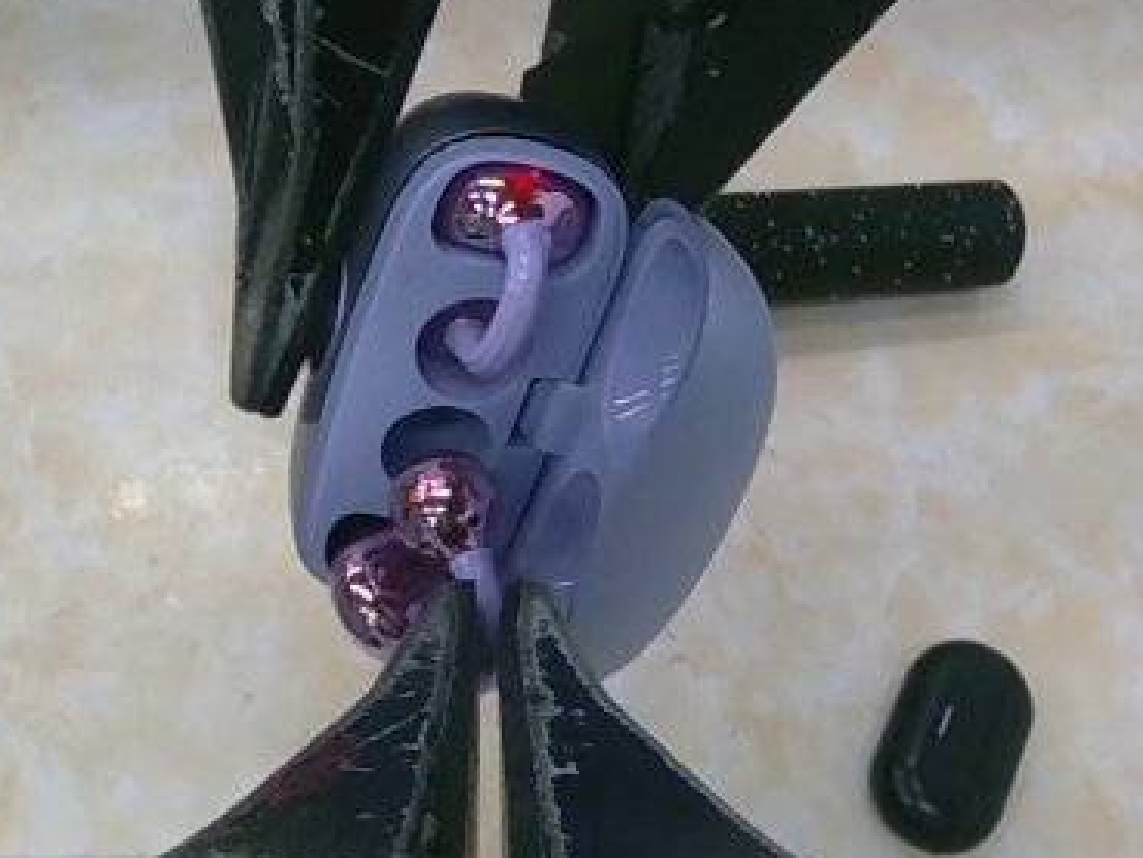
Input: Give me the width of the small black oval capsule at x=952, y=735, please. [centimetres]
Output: 3.9
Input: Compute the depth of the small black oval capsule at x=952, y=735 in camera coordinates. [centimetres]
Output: 39.1
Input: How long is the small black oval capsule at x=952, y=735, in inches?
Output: 2.5
